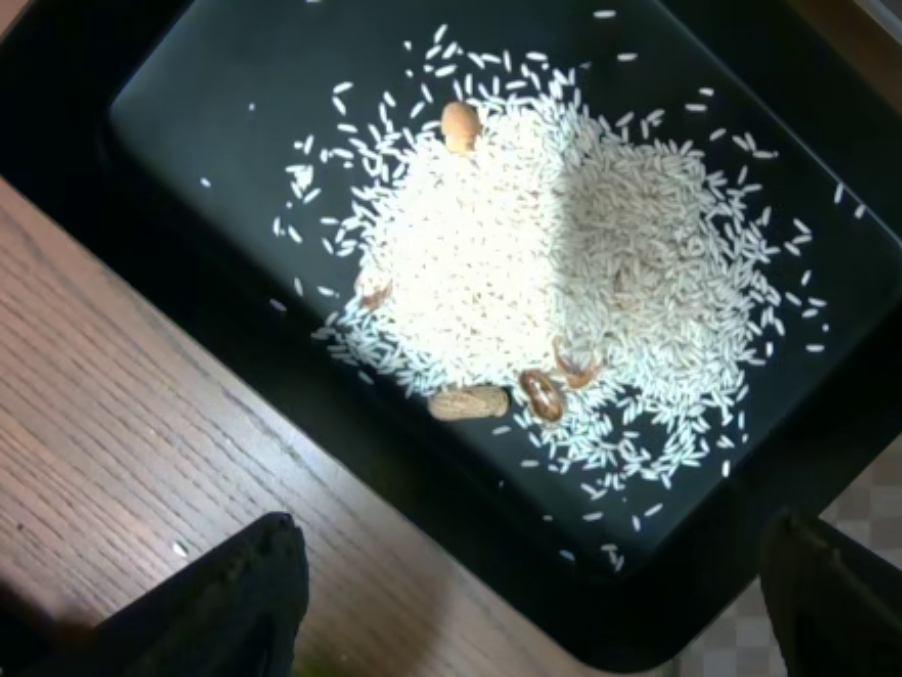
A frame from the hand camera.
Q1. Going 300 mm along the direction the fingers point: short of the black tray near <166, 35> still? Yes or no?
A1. no

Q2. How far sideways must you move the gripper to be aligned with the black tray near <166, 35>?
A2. From here, 120 mm left.

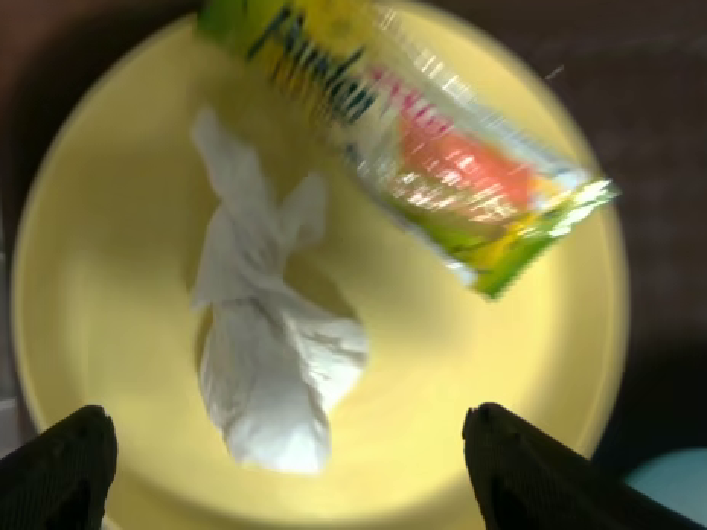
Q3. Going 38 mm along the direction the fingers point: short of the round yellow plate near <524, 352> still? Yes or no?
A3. yes

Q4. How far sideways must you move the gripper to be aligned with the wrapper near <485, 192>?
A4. From here, 65 mm right.

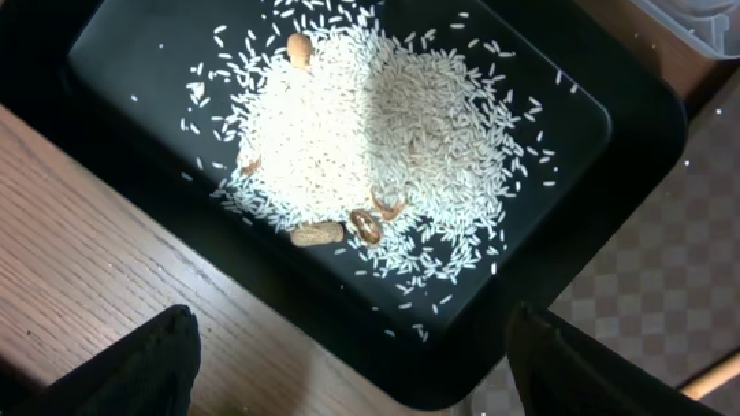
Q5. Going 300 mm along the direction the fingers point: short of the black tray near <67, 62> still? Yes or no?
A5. no

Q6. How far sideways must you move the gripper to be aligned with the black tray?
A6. From here, 145 mm left.

